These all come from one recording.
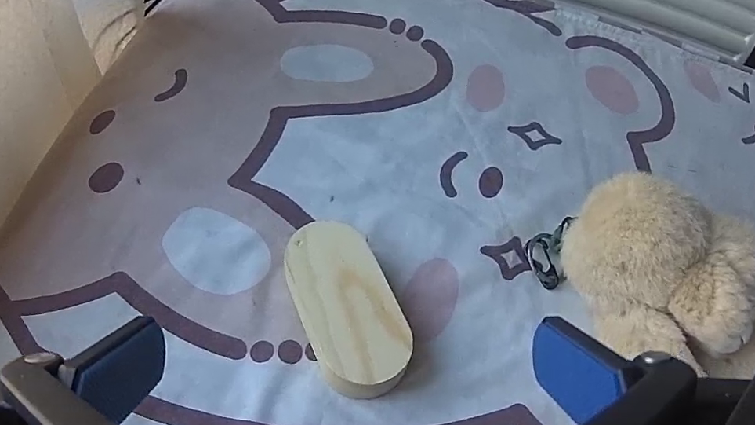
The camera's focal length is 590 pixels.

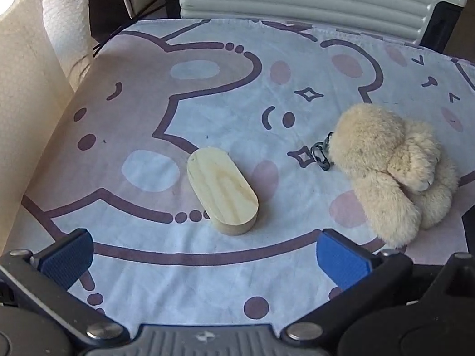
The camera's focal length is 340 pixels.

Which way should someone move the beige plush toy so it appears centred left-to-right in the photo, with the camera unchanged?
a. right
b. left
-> b.
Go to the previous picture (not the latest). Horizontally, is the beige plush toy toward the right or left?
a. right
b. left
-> a.
